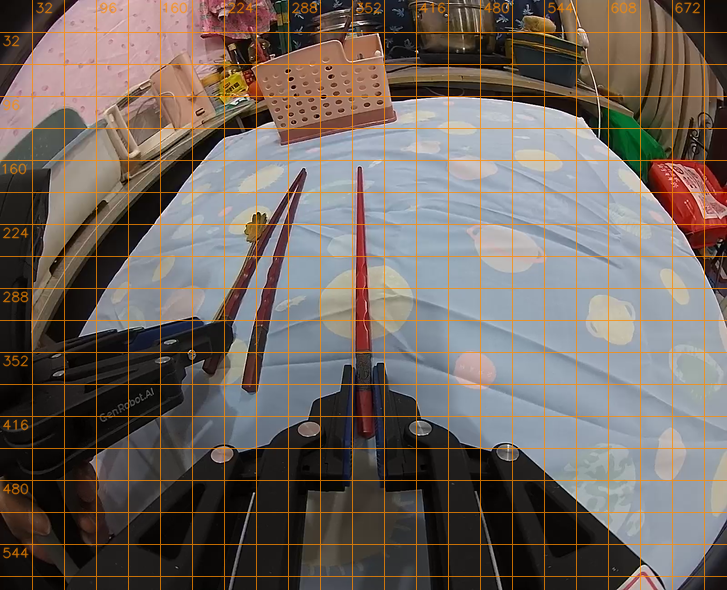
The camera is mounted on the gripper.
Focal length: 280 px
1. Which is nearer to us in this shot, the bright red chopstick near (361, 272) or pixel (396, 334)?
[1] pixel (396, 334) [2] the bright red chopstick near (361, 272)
1
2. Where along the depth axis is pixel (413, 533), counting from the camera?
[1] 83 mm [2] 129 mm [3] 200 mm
1
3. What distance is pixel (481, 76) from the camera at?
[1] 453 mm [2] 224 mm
1
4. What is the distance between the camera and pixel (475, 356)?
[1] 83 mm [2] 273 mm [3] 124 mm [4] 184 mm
3
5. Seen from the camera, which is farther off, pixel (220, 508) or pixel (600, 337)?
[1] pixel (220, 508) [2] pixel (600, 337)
2
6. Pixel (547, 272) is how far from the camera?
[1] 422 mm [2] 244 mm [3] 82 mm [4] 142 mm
4
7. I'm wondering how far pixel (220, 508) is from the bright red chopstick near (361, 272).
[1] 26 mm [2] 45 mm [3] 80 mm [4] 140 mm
4
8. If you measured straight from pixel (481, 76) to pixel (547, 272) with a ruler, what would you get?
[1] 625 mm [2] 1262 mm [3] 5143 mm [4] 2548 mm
1
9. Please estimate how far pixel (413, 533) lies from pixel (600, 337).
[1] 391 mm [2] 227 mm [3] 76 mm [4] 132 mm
4
